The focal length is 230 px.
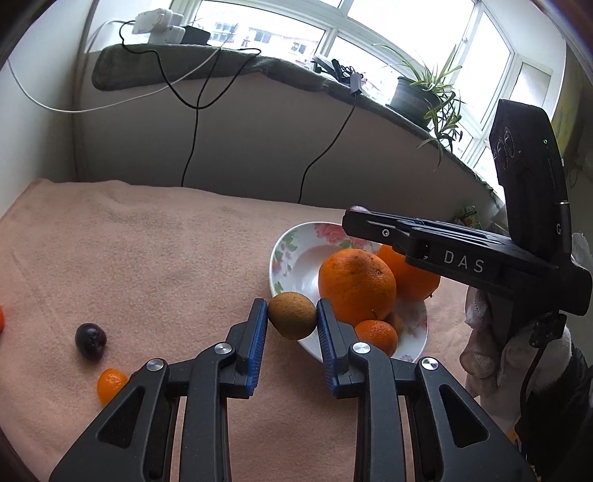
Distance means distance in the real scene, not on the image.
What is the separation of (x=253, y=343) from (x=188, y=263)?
0.138 meters

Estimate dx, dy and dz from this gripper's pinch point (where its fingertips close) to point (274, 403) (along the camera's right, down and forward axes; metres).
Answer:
(-0.012, 0.076, 0.002)

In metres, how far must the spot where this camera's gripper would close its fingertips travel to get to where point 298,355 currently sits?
0.065

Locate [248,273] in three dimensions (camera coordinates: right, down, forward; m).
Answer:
(-0.041, 0.025, 0.211)

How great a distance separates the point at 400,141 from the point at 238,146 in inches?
14.26

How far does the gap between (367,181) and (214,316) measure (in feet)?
1.519

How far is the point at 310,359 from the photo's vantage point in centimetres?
16.8

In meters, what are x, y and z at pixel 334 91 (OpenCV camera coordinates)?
(0.078, -0.283, 0.341)

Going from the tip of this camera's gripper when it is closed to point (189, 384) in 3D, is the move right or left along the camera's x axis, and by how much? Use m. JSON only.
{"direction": "left", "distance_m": 0.033}

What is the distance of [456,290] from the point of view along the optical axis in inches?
12.77

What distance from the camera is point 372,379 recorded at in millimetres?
61

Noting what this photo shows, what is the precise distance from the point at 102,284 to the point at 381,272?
0.239 metres

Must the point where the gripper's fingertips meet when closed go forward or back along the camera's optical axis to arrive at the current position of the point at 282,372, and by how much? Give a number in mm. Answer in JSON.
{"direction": "forward", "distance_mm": 23}

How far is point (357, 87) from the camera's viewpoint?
336 millimetres

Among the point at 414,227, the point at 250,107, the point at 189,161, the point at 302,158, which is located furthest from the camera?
the point at 302,158

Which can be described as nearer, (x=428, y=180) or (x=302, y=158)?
(x=302, y=158)

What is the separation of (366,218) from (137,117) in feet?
1.297

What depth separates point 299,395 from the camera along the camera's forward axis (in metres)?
0.143

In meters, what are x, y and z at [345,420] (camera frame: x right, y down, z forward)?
(0.041, 0.133, 0.133)

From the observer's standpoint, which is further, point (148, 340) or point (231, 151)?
point (231, 151)

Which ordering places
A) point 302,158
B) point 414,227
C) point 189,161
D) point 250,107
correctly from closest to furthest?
point 414,227, point 250,107, point 189,161, point 302,158

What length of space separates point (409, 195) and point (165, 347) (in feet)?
2.148

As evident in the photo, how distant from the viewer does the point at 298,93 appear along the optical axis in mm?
331

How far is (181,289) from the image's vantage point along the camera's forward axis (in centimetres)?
17.4

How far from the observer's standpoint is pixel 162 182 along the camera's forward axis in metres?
0.372

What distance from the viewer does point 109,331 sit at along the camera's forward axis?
4.80 inches

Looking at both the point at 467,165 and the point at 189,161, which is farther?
the point at 467,165
